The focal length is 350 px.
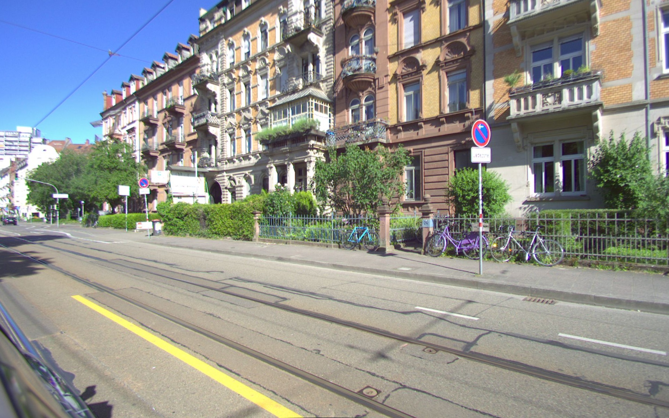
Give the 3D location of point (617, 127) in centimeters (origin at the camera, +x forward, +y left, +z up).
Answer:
(1246, -1035, 281)

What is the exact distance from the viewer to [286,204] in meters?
18.0

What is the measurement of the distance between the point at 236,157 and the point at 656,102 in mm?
25311

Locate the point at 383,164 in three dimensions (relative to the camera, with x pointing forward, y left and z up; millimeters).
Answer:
(13628, -2126, 1651)

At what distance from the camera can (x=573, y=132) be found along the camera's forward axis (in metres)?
13.4

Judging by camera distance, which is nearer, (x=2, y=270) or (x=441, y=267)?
(x=441, y=267)

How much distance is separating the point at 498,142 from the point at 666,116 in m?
5.24

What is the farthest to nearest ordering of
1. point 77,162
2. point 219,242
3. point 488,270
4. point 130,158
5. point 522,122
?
point 77,162, point 130,158, point 219,242, point 522,122, point 488,270

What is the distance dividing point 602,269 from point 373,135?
1233 centimetres

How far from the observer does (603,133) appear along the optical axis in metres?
12.7

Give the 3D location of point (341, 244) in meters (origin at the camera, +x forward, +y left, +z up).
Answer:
(13.34, -0.46, -1.37)

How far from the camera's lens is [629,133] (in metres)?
12.2

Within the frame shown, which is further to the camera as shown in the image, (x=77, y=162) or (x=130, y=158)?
(x=77, y=162)

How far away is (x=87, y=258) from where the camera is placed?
12210 millimetres

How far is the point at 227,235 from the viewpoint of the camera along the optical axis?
18.7 m

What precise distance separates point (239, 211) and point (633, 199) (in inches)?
618

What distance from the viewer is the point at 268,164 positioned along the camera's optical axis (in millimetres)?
22546

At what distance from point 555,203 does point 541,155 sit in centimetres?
219

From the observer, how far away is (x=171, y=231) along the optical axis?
22747 millimetres

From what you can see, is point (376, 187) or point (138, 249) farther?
point (138, 249)

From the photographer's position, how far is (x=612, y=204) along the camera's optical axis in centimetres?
1182

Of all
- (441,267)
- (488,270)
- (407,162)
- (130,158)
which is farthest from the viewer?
(130,158)

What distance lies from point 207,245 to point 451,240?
11.5 m
